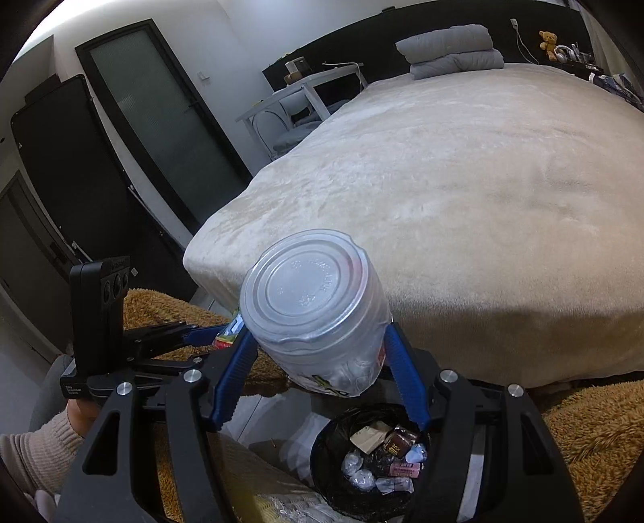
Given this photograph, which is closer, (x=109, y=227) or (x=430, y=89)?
(x=430, y=89)

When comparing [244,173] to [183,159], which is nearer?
[183,159]

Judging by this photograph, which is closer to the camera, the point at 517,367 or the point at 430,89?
the point at 517,367

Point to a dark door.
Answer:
(160, 120)

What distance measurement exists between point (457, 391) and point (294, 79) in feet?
4.805

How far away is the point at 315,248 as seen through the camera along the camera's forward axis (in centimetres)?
10.9

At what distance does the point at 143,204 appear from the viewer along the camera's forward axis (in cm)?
104.2

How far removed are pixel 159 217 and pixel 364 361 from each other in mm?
1596

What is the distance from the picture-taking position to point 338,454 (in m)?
0.442

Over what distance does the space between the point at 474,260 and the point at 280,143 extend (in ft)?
5.279

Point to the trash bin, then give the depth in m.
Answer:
(326, 447), 0.421 m

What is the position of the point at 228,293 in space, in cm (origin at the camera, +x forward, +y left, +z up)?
(40.1, 15.5, -4.5)

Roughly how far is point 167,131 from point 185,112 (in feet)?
0.715

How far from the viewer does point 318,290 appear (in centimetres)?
9.4

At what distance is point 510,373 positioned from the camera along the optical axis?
20.1cm

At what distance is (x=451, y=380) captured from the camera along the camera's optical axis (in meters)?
0.070

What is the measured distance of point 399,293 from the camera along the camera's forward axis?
0.212 metres

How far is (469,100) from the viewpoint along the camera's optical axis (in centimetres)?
42.1

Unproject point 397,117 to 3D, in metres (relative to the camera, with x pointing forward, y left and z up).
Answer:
(0.504, -0.191, 0.366)

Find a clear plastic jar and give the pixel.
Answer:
(314,305)
